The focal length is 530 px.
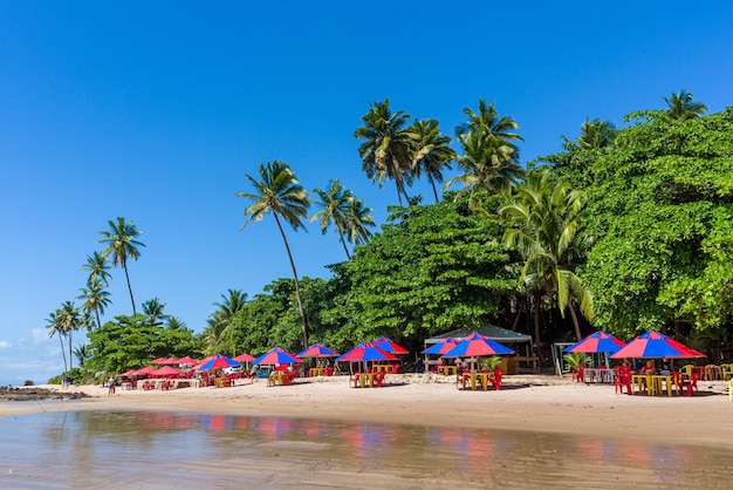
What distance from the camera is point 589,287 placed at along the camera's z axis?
21688 millimetres

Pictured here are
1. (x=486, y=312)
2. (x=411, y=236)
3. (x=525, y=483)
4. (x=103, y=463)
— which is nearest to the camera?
(x=525, y=483)

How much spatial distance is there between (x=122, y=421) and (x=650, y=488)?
14389 millimetres

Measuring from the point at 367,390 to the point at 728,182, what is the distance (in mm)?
14845

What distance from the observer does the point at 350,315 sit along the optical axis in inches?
1335

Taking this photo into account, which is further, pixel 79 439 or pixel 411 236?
pixel 411 236

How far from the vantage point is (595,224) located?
23109mm

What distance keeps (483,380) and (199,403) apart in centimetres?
1143

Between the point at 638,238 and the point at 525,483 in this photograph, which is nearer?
the point at 525,483

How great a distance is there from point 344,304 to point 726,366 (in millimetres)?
21995

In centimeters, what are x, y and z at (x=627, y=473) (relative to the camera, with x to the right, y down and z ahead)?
(307, 268, 629)

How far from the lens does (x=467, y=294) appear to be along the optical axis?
27.3 meters

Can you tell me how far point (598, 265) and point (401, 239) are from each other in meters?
13.4

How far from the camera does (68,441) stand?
35.9 ft

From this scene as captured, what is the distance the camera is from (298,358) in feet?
104

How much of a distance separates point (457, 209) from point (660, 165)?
1462 cm

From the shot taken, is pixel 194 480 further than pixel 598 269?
No

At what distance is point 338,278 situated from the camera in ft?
126

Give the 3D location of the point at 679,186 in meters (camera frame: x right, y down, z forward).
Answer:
(12.05, -2.23, 20.56)

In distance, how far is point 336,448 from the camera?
870 cm

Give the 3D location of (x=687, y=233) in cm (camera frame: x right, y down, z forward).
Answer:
(1089, -38, 1811)

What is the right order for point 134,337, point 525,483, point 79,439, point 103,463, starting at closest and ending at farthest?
point 525,483 < point 103,463 < point 79,439 < point 134,337

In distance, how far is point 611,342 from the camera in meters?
18.9
